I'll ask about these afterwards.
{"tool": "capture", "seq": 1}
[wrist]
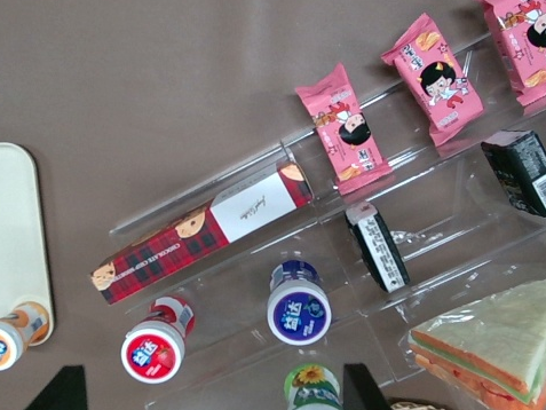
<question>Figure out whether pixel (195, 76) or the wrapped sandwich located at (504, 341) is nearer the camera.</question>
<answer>The wrapped sandwich located at (504, 341)</answer>
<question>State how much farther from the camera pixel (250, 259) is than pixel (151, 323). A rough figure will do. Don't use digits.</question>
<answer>One hundred twenty-eight millimetres</answer>
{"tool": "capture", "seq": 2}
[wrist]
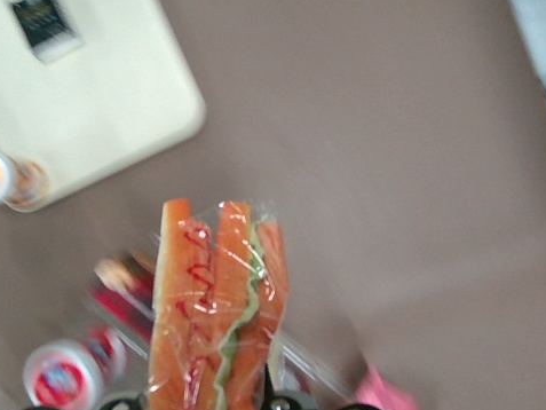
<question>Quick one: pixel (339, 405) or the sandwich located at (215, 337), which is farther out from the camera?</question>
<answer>Pixel (339, 405)</answer>
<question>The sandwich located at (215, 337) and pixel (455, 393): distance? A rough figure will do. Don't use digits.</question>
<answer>Four hundred seventy-five millimetres</answer>
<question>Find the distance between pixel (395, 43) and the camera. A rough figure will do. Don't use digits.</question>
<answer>Five hundred fifteen millimetres</answer>
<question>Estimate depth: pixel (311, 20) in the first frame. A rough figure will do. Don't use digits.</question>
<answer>Four hundred ninety-nine millimetres</answer>
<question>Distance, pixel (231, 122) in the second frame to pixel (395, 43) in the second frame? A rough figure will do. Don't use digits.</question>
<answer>Two hundred seven millimetres</answer>
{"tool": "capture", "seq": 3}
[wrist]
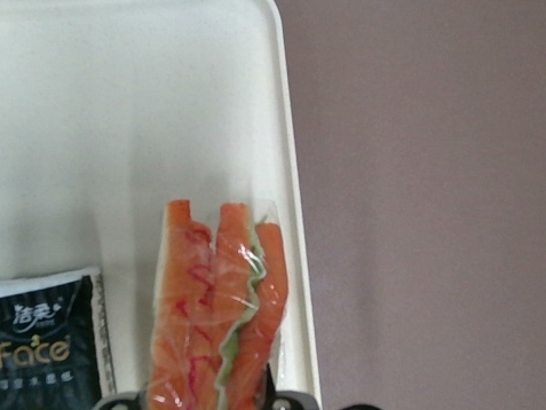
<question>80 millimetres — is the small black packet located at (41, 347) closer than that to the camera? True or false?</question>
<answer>False</answer>
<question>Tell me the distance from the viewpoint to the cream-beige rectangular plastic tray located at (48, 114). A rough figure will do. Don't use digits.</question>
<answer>Two hundred twenty-one millimetres</answer>
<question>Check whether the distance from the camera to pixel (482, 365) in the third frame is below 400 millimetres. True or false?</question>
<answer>True</answer>
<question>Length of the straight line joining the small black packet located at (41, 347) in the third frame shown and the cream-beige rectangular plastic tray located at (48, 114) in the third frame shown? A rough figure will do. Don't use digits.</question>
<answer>One hundred sixteen millimetres</answer>
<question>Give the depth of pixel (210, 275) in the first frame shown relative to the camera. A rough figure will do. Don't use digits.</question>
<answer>Five hundred twenty-four millimetres</answer>
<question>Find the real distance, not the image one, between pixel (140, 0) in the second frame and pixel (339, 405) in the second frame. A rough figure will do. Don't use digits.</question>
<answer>Five hundred twenty-three millimetres</answer>
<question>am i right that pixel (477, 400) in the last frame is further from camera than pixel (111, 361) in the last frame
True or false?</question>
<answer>True</answer>
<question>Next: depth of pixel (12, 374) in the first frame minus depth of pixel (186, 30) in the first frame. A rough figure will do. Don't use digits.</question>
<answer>Seventy-seven millimetres</answer>
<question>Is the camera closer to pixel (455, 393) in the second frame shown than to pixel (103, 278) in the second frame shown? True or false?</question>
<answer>False</answer>
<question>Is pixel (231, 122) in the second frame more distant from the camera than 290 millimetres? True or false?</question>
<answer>True</answer>
